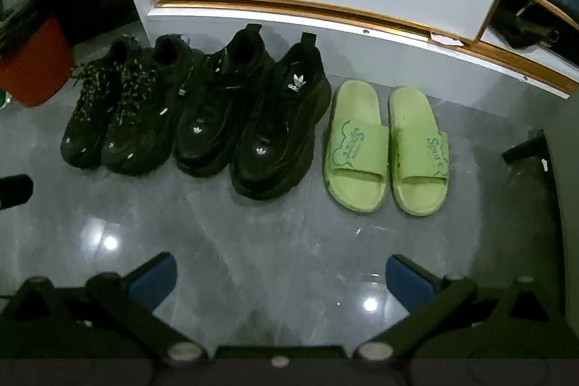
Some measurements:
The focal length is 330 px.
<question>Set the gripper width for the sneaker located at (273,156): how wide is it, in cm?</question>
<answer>About 9 centimeters</answer>
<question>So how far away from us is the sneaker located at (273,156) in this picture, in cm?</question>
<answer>About 43 centimeters</answer>
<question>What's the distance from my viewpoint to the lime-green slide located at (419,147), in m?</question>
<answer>About 0.45 meters</answer>
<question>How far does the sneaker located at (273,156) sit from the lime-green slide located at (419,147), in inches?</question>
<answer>About 9 inches</answer>
